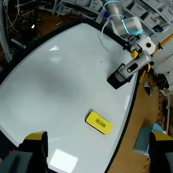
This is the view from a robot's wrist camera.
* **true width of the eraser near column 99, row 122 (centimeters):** 5.3
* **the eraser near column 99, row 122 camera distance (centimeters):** 33.9
